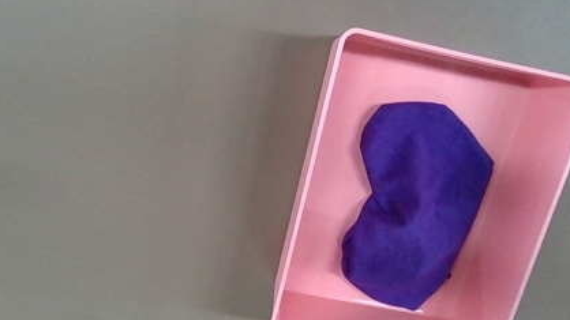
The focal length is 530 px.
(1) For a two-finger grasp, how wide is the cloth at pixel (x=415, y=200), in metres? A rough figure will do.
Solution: 0.12 m
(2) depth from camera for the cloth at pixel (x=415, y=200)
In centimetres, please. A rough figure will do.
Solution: 56 cm
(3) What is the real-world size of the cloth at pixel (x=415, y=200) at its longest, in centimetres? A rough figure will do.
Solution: 24 cm
